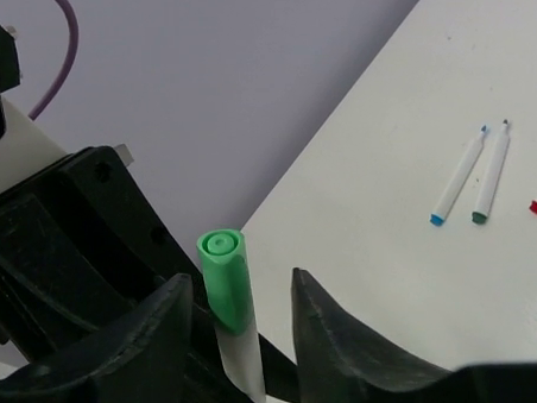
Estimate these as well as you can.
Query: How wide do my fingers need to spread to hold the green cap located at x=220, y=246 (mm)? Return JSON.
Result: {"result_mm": 12}
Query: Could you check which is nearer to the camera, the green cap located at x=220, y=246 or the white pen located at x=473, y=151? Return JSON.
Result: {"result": "green cap"}
